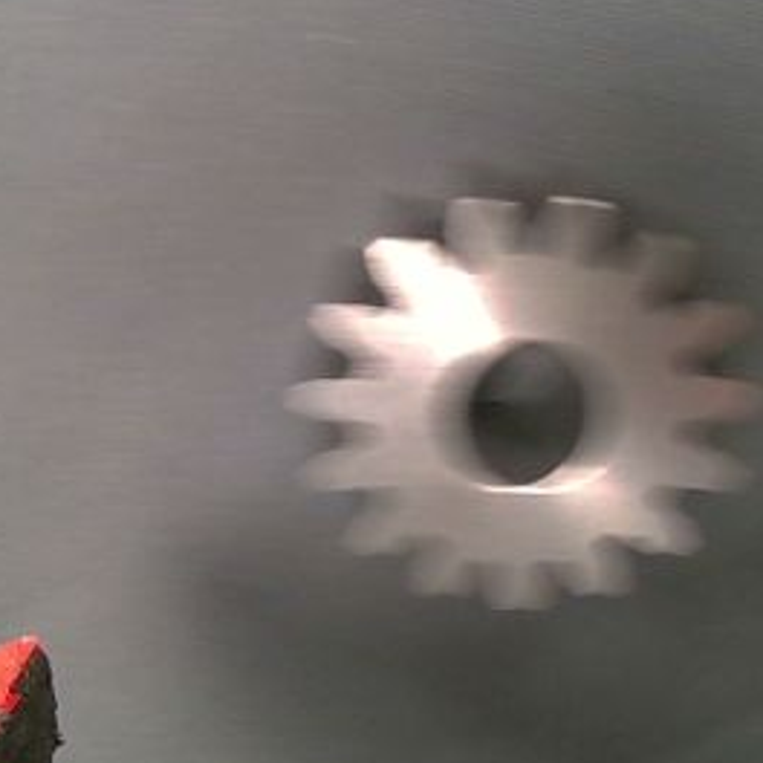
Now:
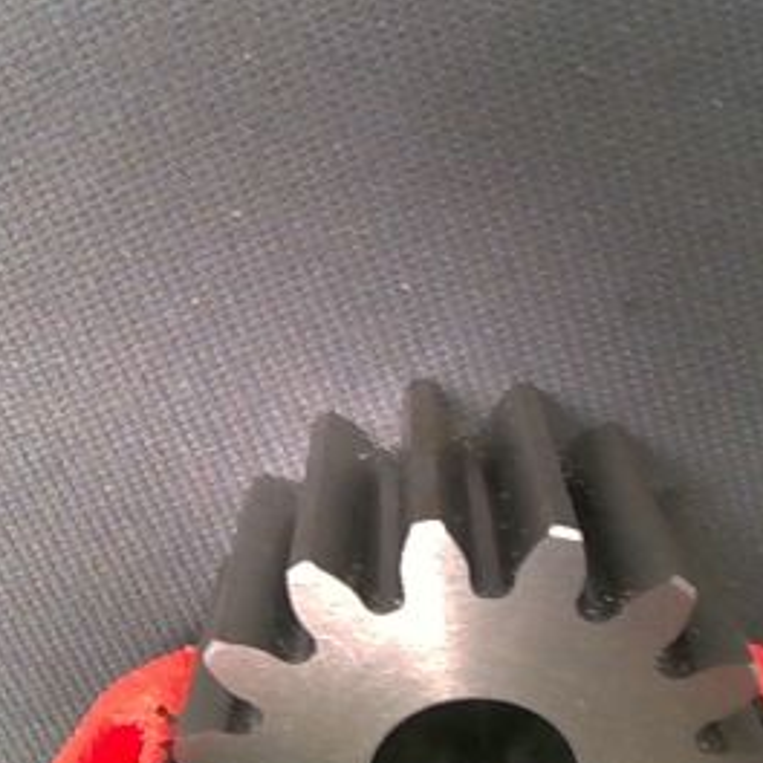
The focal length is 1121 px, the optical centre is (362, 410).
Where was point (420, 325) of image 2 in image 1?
[467, 121]
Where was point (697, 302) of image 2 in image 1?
[672, 91]
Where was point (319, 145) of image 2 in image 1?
out of view
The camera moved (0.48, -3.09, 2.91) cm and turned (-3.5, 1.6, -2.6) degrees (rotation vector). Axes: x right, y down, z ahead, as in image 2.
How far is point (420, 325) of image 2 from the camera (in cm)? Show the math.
Match in image 1: (467, 121)
Lens distortion: small
Corrected for the turn = (467, 121) rotated by (3.5, -1.6, 2.6) degrees = (452, 52)
Parallax in y = 52 − 325 = -273 px
Pixels from centre = 52 − 410 = -358 px
Depth = (focal length × move down − pixels from centre × move ahead) ÷ parallax = (1121 × (-3.09) − (-358) × 2.91) ÷ (-273) = (-3463.89 − (-1041.78)) ÷ (-273) = -2422.11 ÷ (-273) = 8.9 cm
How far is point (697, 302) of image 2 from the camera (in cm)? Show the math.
Match in image 1: (672, 91)
Lens distortion: small
Corrected for the turn = (672, 91) rotated by (3.5, -1.6, 2.6) degrees = (660, 32)
Parallax in y = 32 − 302 = -270 px
Pixels from centre = 32 − 410 = -378 px
Depth = (focal length × move down − pixels from centre × move ahead) ÷ parallax = (1121 × (-3.09) − (-378) × 2.91) ÷ (-270) = (-3463.89 − (-1099.98)) ÷ (-270) = -2363.91 ÷ (-270) = 8.8 cm
